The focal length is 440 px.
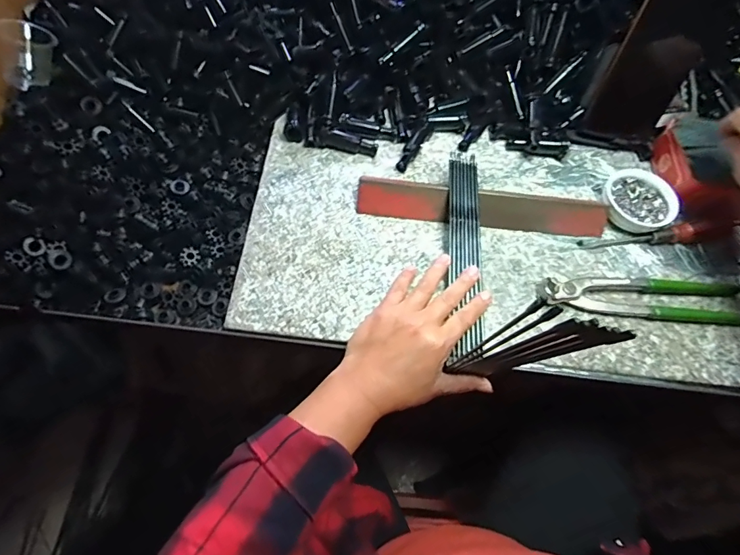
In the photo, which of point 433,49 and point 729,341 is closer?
point 729,341

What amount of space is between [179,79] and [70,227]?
190 millimetres

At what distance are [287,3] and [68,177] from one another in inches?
12.32

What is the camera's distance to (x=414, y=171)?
0.504 meters

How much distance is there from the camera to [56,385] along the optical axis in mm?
981

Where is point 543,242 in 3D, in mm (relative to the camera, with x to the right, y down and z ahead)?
(184, -37, 474)

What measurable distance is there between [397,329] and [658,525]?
90.0cm

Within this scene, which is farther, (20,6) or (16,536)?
(16,536)

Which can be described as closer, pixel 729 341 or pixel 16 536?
pixel 729 341

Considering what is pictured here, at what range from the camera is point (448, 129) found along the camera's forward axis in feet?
1.731

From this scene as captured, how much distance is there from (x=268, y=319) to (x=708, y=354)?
0.419 meters

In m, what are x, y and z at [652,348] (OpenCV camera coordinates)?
(0.268, 0.068, 0.429)

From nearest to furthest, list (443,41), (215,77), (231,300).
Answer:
(231,300)
(215,77)
(443,41)

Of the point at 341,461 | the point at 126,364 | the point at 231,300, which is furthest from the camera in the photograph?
the point at 126,364

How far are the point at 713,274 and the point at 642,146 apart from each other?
166mm

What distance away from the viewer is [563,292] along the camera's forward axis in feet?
1.414

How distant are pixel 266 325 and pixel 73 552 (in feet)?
3.305

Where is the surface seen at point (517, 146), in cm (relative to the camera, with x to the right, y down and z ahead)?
(17.4, -15.5, 52.8)

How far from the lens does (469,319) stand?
39.3 centimetres

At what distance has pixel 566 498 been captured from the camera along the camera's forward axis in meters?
0.640

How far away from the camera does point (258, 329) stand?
1.324 feet

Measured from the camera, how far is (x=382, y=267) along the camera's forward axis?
0.444 metres

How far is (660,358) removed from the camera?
42.5 centimetres
